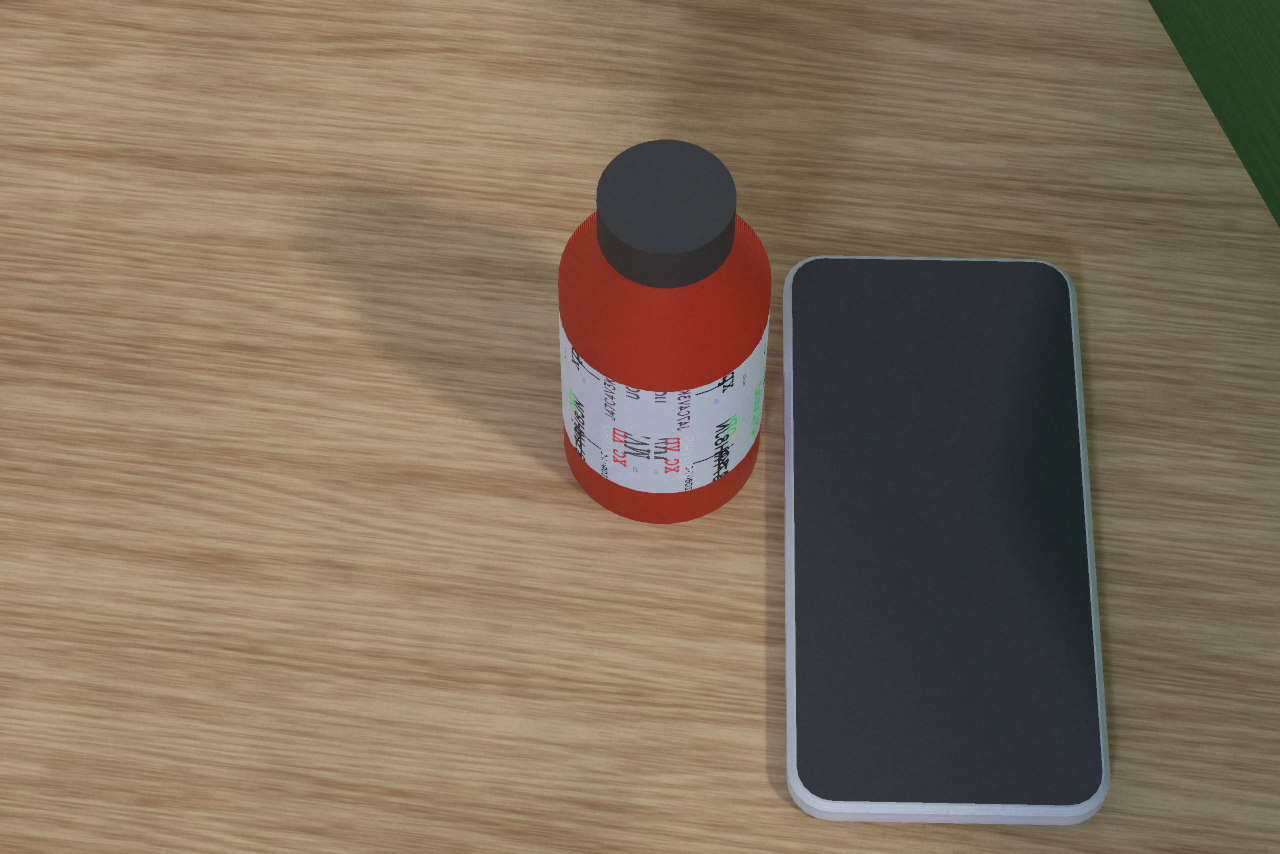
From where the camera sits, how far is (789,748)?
2.133ft

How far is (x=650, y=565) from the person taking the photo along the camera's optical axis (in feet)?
2.238

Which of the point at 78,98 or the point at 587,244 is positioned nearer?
the point at 587,244

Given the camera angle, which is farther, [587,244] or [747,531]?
[747,531]

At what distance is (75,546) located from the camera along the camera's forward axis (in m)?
0.684

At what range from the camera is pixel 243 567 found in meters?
0.682

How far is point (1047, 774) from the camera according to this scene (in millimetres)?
646

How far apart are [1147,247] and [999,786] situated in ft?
0.524

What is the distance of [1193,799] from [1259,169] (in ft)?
0.572

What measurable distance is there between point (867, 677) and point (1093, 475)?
3.24 inches

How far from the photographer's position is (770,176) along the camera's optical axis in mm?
741

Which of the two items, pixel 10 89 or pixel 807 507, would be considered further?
pixel 10 89

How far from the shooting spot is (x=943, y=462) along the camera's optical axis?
0.687 metres

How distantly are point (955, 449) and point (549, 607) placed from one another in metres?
0.105

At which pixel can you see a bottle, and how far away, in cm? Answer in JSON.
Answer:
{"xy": [663, 337], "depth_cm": 62.4}

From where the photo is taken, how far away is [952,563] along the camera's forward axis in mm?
673

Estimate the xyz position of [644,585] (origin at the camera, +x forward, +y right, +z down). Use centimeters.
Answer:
(67.9, 0.1, 3.7)

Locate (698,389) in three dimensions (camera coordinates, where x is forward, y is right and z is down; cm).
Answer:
(63.8, 1.3, -0.8)
